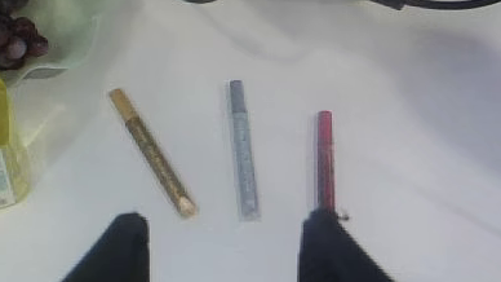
> If the image is turned a quarter turn counterclockwise, does the gold glue pen located at (137,128) end up lower or higher than the red pen located at (326,201)?
lower
> In the camera image, which one lacks the other on its left side: the red pen located at (326,201) or the gold glue pen located at (137,128)?
the gold glue pen
